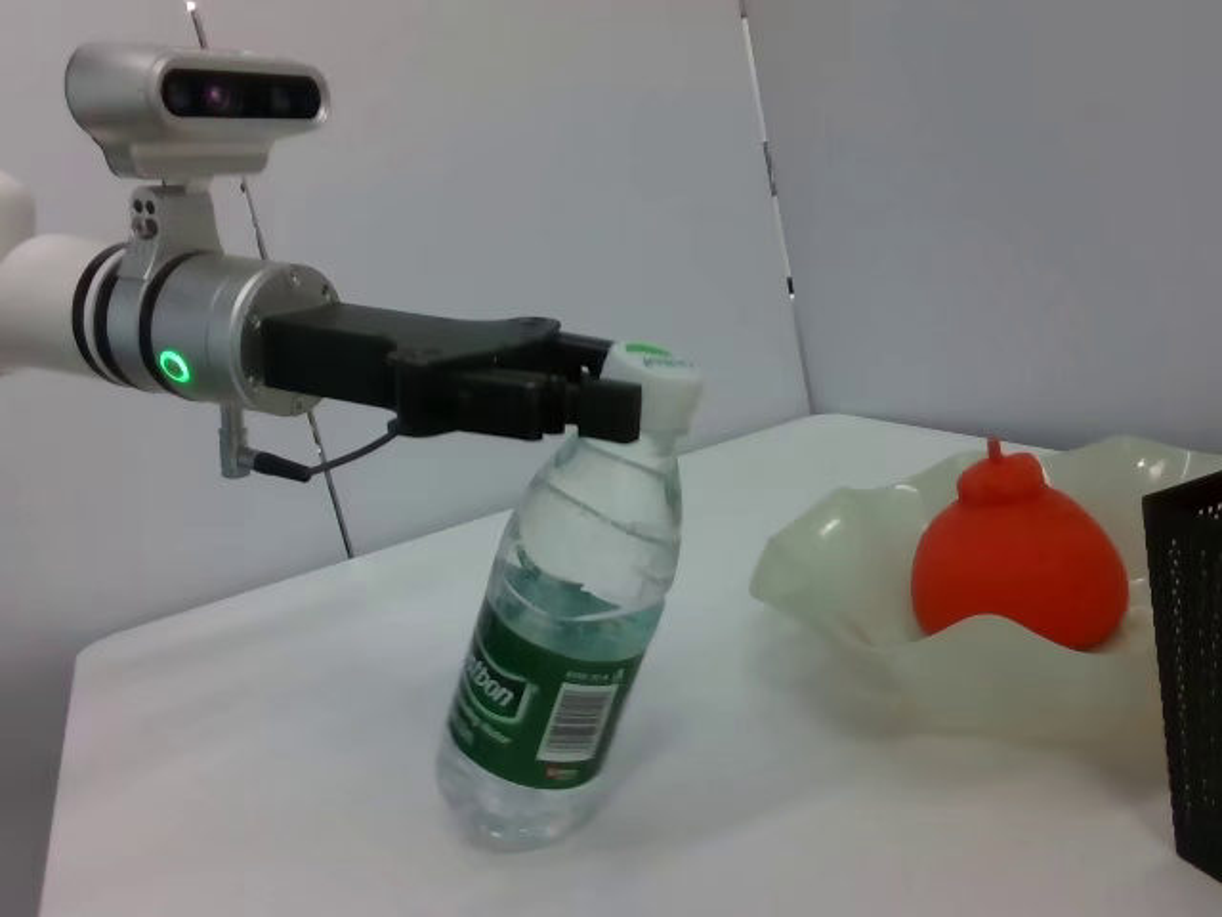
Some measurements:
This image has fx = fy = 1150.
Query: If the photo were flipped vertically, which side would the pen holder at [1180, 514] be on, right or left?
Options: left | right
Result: right
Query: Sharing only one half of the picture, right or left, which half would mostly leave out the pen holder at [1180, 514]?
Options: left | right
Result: left
